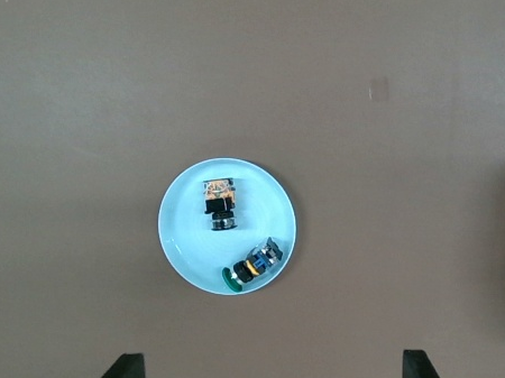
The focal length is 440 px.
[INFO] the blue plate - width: 184 millimeters
